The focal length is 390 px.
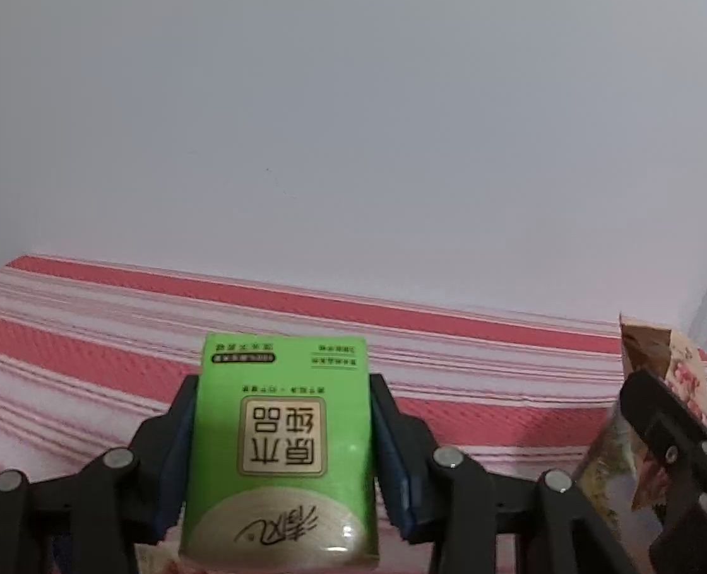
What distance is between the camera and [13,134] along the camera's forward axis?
343 millimetres

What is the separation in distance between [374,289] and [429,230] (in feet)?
0.325

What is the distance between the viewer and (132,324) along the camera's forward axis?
0.311 meters

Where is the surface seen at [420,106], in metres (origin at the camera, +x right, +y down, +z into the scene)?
(0.081, -0.199, 0.396)

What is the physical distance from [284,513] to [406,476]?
1.18 inches

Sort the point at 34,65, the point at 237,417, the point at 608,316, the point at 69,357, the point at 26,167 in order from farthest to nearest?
the point at 608,316 > the point at 26,167 > the point at 34,65 > the point at 69,357 > the point at 237,417

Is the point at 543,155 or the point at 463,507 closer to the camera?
the point at 463,507

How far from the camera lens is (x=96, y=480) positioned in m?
0.059

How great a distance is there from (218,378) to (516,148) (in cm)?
44.4

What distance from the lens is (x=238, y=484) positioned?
8.2 centimetres

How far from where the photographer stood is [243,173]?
40.9 centimetres

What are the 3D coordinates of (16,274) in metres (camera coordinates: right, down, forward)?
(-0.413, -0.016, 0.347)

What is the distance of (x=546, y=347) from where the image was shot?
41.7 centimetres

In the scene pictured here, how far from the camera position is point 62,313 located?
29.8cm

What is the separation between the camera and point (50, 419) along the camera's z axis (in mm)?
182

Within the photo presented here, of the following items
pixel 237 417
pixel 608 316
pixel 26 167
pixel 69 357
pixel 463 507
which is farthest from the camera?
pixel 608 316

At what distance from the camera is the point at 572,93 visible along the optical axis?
39.5 centimetres

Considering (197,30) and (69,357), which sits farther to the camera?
(197,30)

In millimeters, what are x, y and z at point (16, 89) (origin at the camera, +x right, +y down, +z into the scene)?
(-435, -274, 318)

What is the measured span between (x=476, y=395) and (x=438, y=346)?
7.8 centimetres

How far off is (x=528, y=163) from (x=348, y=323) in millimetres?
296

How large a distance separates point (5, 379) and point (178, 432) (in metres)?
0.245
